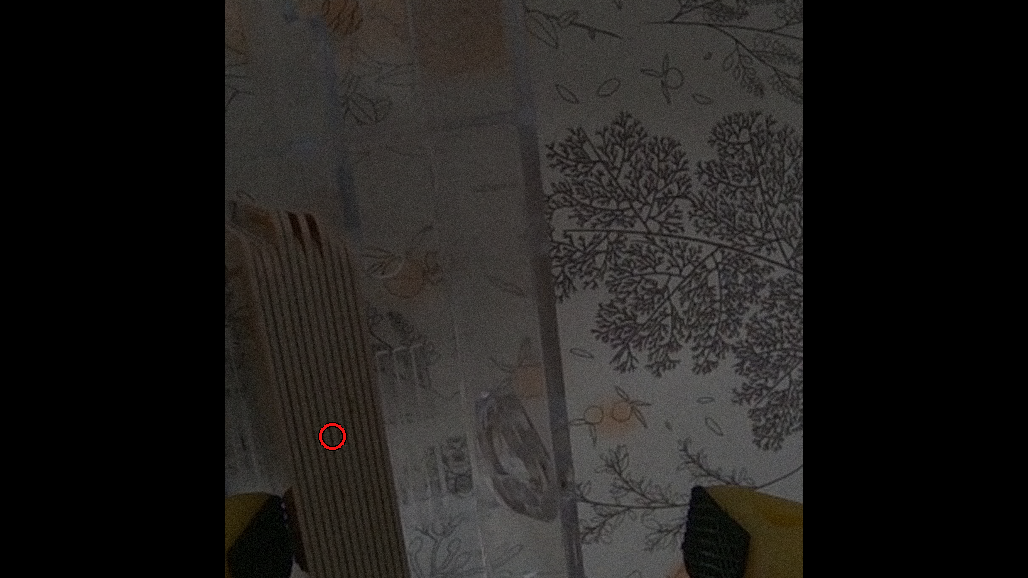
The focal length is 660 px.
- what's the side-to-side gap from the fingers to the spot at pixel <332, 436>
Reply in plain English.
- The sideways correction needed to align the end effector with the spot at pixel <332, 436> is 18 mm left.
